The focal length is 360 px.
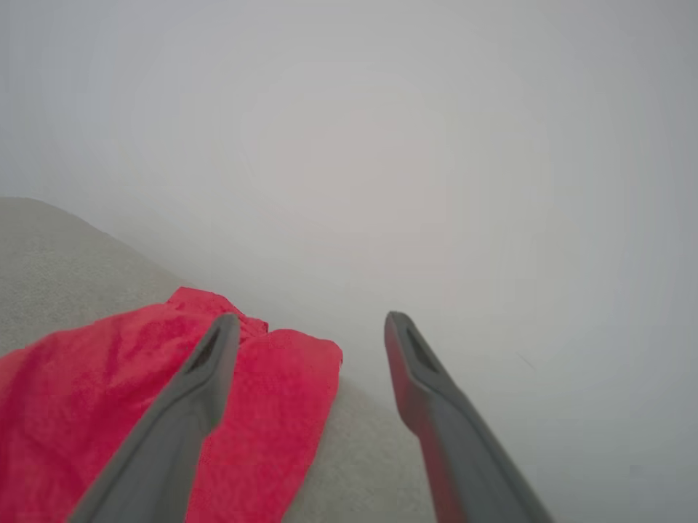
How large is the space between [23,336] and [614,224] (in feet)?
1.699

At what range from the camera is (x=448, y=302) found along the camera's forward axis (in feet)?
1.251

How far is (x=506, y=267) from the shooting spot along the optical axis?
345mm

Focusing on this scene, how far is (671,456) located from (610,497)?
86 millimetres

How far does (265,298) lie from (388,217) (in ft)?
0.678

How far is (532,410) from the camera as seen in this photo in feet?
1.307

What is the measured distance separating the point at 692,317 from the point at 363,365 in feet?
1.012

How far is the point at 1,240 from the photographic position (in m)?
0.414

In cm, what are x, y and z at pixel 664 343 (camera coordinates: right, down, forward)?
(26.1, 6.9, 32.4)

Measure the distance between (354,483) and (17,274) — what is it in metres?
0.425

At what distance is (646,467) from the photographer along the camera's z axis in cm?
37.7

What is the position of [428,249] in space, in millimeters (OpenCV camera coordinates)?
(77, -11, 365)

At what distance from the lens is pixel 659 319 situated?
31.8 centimetres

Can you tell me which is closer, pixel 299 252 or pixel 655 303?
pixel 655 303

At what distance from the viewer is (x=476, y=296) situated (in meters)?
0.367

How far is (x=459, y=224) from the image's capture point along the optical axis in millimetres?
345

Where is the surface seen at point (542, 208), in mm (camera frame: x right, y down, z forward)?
(158, -43, 317)

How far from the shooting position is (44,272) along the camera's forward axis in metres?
0.378

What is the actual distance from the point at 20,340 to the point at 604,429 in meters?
0.565

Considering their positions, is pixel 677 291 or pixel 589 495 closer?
pixel 677 291
